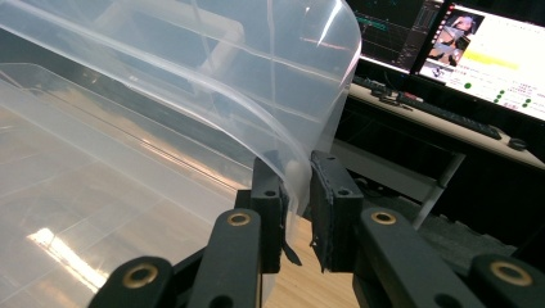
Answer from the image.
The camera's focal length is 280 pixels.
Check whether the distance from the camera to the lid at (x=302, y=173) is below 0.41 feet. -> Yes
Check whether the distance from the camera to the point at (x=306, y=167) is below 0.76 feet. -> Yes
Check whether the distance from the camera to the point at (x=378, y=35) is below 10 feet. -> Yes
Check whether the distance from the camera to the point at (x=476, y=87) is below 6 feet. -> Yes
